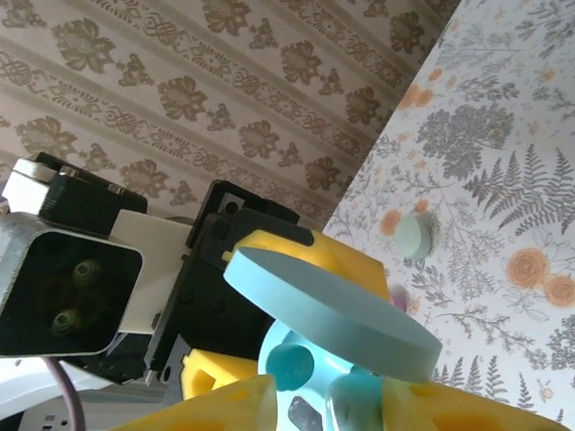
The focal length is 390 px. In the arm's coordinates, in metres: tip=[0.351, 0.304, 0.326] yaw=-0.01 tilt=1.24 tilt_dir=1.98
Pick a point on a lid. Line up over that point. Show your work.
Lid: at (354, 324)
Going straight down, the gripper lands at: (348, 395)
Error right in the image ≈ 0.021 m
Error up in the image ≈ 0.007 m
Image right, in the arm's axes = (cos(yaw), sin(yaw)) = (cos(-0.01), sin(-0.01)) = (1.000, -0.010)
Image up, in the arm's axes = (-sin(yaw), cos(yaw)) = (0.010, 1.000)
Move = error right * image right + error up * image up = 0.021 * (1.000, -0.010) + 0.007 * (0.010, 1.000) = (0.021, 0.007) m
Target = tip + move = (0.351, 0.304) + (0.021, 0.007) = (0.372, 0.311) m
Distance to move = sqrt(0.021^2 + 0.007^2) = 0.022 m
Lined up before moving (within 0.02 m)? 0.022 >= 0.02, so no
